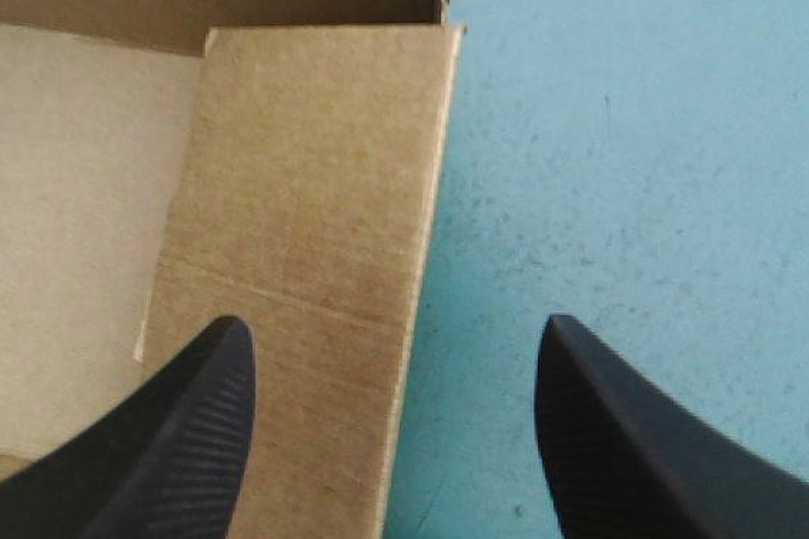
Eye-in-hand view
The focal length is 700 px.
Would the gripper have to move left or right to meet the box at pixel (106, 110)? Should be left.
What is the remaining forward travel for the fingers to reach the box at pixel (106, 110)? Something like 18.9 cm.
